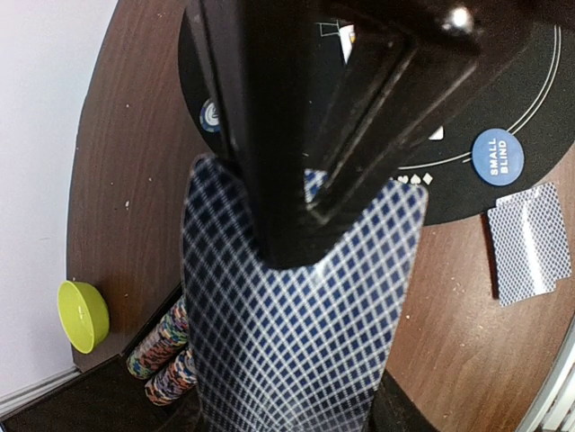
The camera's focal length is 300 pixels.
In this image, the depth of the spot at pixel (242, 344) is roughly 0.070 meters.
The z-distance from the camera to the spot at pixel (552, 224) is 0.194 meters.
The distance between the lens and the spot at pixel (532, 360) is 0.207 meters.
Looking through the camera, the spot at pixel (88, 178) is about 0.392 meters away.
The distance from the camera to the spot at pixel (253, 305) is 0.070 meters.
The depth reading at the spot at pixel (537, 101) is 0.194 meters.
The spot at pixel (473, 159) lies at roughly 0.218 meters from the camera.
